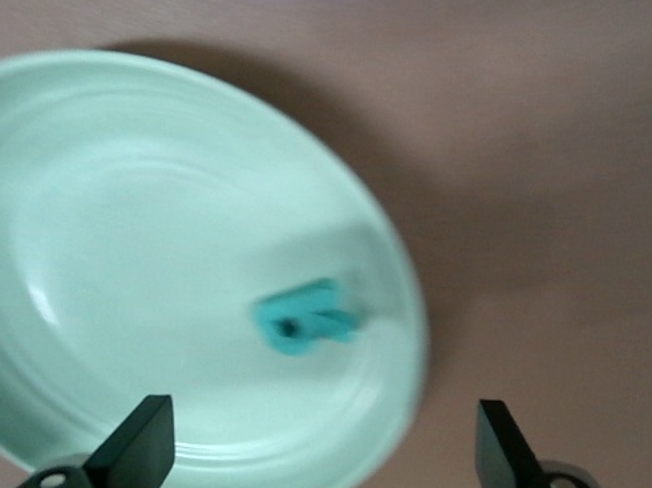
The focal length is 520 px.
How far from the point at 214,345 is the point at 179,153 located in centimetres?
8.2

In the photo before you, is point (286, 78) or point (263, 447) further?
point (263, 447)

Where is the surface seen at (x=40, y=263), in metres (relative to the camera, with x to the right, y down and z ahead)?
(-0.113, 0.007, 0.211)

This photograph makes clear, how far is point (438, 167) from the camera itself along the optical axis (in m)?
0.17

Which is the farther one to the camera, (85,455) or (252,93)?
(85,455)

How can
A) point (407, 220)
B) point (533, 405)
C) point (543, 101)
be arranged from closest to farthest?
point (543, 101), point (407, 220), point (533, 405)

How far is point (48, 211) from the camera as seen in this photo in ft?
0.66

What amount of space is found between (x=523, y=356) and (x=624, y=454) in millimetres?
73

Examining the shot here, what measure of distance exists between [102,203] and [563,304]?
177mm

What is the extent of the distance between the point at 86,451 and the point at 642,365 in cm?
24.2

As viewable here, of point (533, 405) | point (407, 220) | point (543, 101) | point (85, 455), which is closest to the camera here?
point (543, 101)

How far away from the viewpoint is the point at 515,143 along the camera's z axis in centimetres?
16.8

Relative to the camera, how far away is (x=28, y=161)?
0.623 ft

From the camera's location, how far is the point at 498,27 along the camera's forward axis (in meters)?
0.15

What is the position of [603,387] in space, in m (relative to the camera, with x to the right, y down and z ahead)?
(0.115, 0.060, 0.206)

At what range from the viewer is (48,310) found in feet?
0.73

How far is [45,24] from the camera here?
0.563ft

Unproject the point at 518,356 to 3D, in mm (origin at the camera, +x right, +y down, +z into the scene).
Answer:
(78, 45, 204)

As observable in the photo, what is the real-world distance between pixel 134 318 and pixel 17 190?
0.07 meters

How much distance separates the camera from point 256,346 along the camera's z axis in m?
0.21

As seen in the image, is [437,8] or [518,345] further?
[518,345]

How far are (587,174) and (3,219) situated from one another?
0.21 m

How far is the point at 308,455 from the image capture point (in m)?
0.22
